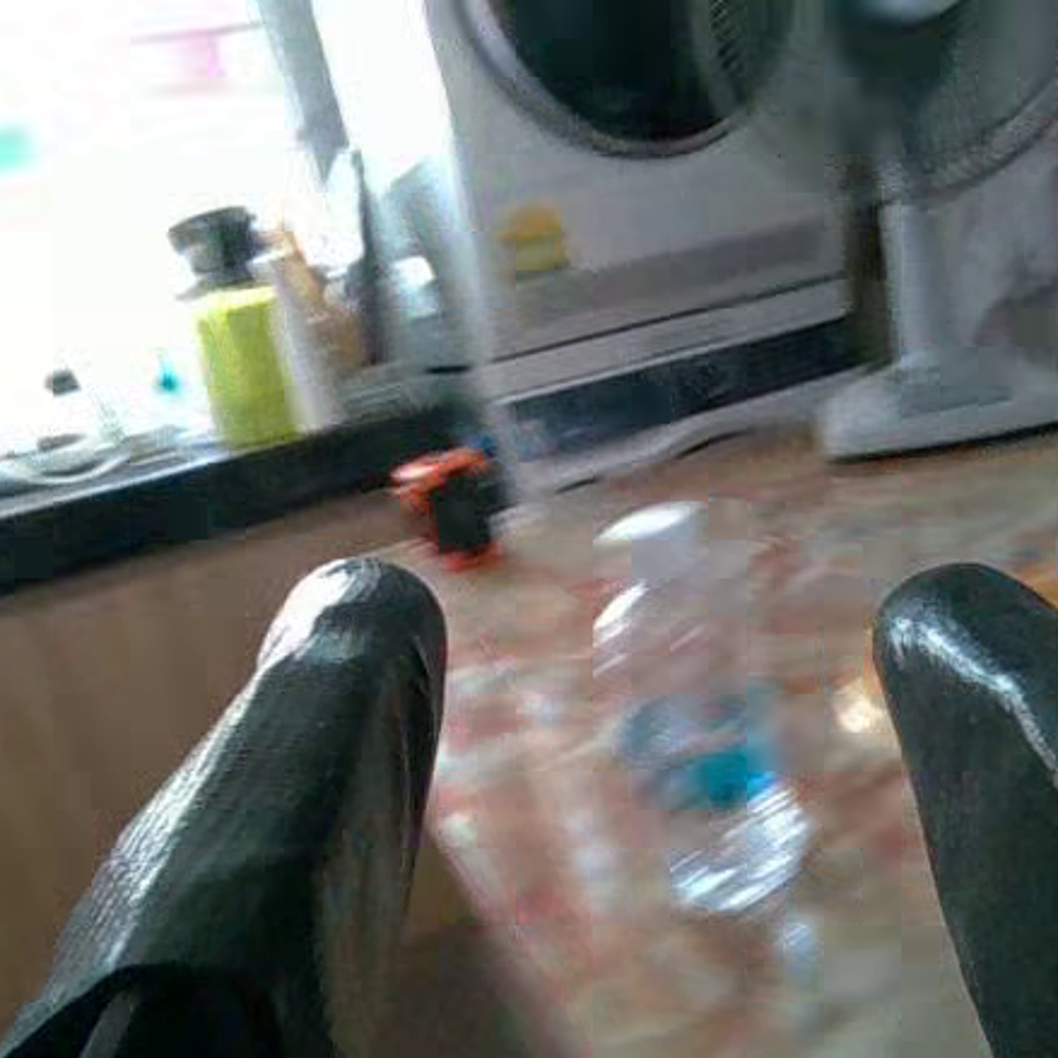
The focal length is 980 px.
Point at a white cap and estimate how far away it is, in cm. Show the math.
Position in the image: (666, 541)
Endpoints: (646, 510), (669, 578)
Apparent size = √((669 - 646)² + (578 - 510)²) = 72 px
Actual size ≈ 2.3 cm
Depth = focal length × actual size / apparent size = 980 × 2.3 / 72 = 31.3 cm
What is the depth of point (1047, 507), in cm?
66.8
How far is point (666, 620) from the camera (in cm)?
30.4
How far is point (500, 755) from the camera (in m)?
0.482
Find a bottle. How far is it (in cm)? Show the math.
Position in the image: (697, 748)
Endpoints: (647, 510), (739, 910)
Apparent size = √((739 - 647)² + (910 - 510)²) = 410 px
Actual size ≈ 13.9 cm
Depth = focal length × actual size / apparent size = 980 × 13.9 / 410 = 33.2 cm
